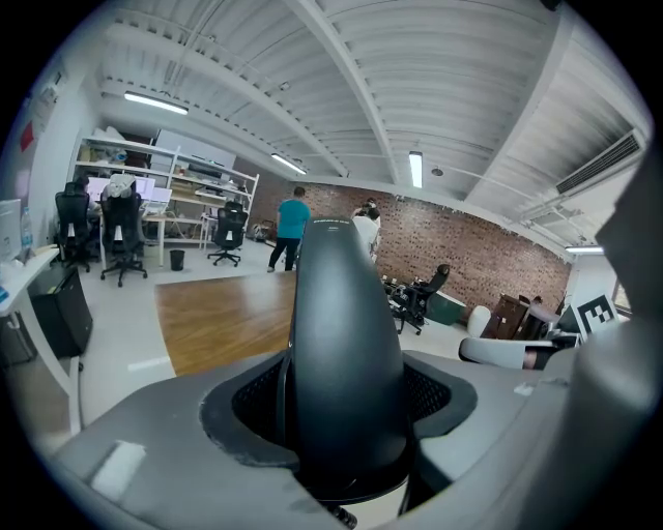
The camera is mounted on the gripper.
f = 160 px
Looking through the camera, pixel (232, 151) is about 109.4 in away.
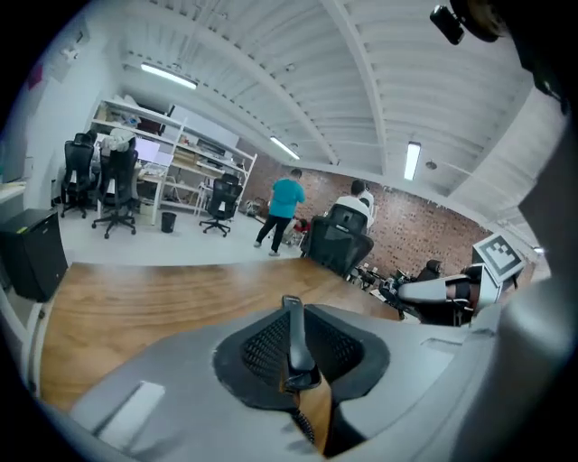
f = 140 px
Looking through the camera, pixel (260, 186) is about 195.0 in away.
